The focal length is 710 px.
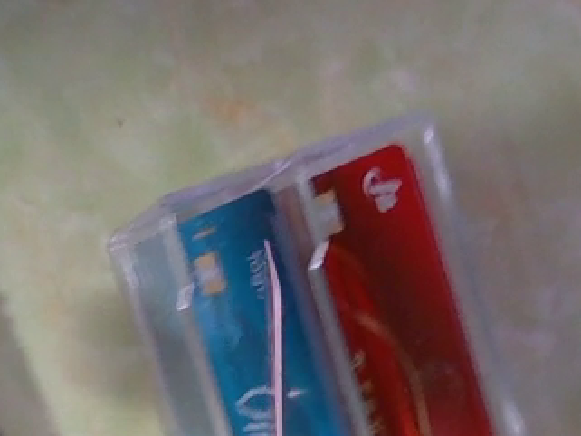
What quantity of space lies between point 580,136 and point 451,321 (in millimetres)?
113

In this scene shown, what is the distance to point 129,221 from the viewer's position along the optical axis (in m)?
0.219

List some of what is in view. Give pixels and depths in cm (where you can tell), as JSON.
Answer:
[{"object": "red card", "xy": [409, 357], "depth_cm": 17.1}, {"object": "blue card", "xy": [230, 357], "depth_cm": 18.8}, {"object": "thin card", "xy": [274, 375]}]

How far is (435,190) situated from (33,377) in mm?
130

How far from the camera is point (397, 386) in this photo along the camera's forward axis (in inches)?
6.72

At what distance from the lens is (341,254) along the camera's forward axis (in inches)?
6.86

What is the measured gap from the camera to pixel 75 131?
0.220 metres

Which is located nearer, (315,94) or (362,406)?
(362,406)

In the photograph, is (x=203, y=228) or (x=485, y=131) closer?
(x=203, y=228)

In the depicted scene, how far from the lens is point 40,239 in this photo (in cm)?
21.4

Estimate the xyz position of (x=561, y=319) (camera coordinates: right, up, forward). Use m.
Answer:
(0.091, -0.034, 0.236)

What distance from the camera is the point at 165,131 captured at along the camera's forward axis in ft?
0.737

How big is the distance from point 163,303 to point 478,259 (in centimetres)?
10.4

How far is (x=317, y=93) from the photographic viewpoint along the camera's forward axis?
234mm

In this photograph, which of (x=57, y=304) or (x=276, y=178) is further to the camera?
(x=57, y=304)

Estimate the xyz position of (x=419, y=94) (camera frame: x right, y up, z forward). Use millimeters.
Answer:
(42, 40, 239)

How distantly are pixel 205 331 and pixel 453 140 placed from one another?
0.106 meters

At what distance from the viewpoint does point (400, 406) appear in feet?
0.559
